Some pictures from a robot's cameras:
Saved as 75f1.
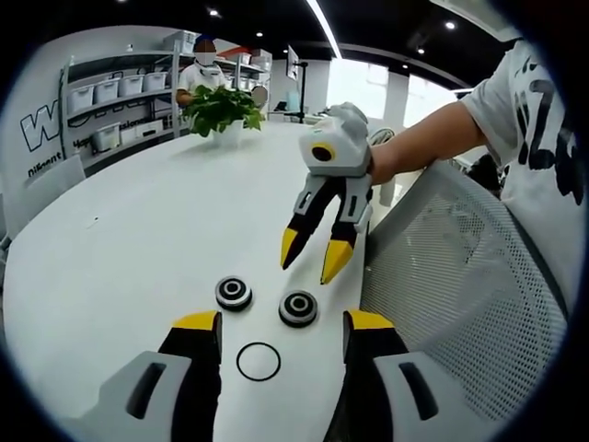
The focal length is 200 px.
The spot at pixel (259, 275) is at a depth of 24.9 centimetres.
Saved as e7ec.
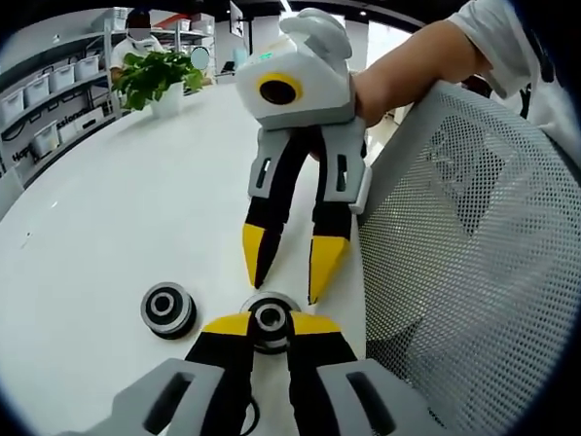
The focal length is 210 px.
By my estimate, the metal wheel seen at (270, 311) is 12.4 centimetres from the camera.
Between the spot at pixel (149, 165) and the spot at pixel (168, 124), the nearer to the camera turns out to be the spot at pixel (149, 165).
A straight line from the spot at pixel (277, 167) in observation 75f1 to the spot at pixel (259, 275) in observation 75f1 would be 43.0 centimetres long.
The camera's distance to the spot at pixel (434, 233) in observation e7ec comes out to 15.5 centimetres.
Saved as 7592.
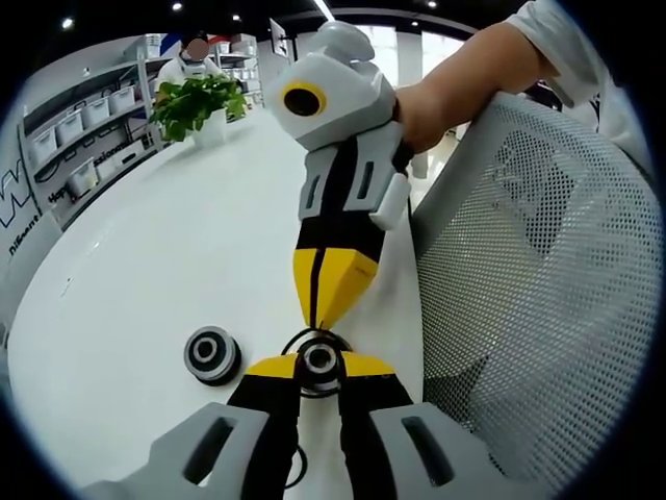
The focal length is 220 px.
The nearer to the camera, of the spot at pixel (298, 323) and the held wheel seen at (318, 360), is the held wheel seen at (318, 360).
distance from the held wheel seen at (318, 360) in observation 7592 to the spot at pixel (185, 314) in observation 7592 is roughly 13.2 centimetres
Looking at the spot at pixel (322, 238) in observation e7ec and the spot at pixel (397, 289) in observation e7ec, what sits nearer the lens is the spot at pixel (322, 238) in observation e7ec.
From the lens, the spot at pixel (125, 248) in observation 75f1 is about 25.4 centimetres away.
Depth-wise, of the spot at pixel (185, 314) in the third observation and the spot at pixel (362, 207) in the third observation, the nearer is the spot at pixel (362, 207) in the third observation.
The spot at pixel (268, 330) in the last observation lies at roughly 15.6 centimetres from the camera.
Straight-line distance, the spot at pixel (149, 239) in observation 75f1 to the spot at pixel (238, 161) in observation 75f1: 43.3 centimetres.
